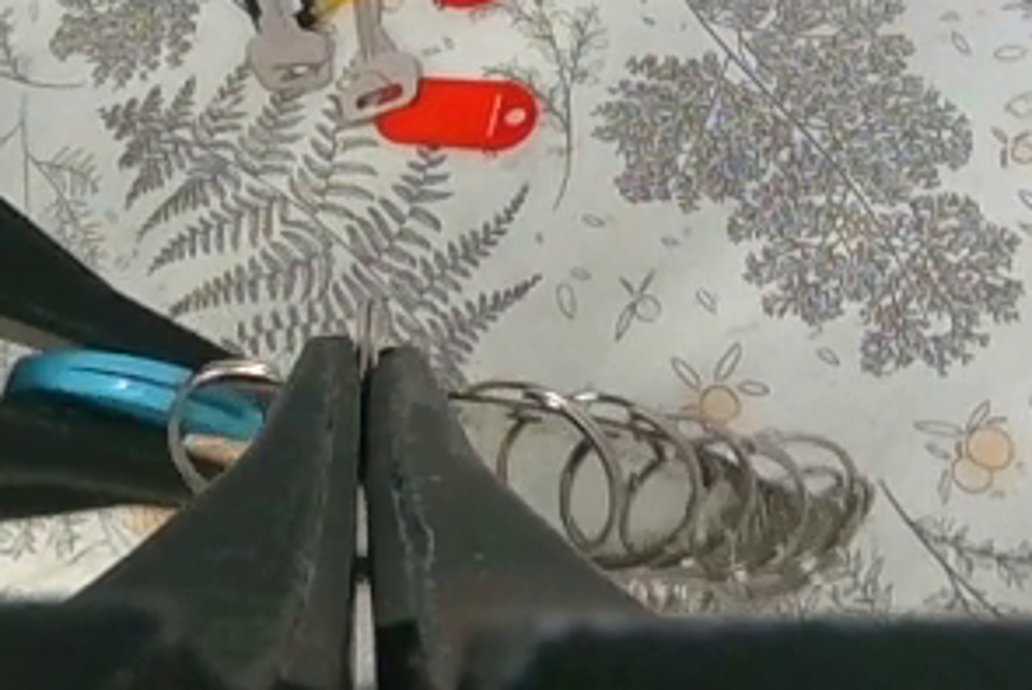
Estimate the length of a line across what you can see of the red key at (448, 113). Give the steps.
Real size ~ 4.4 cm
Endpoints: (386, 113), (536, 113)
Size in pixels = 536 - 386 = 150 px
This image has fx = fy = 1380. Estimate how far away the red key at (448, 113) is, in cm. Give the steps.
Depth = focal length * real size / size in pixels = 1380 * 4.4 / 150 = 40.5 cm
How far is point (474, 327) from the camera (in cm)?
36.1
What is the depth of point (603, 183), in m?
0.37
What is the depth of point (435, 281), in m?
0.37
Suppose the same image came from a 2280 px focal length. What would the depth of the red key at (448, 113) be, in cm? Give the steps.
Depth = focal length * real size / size in pixels = 2280 * 4.4 / 150 = 66.9 cm
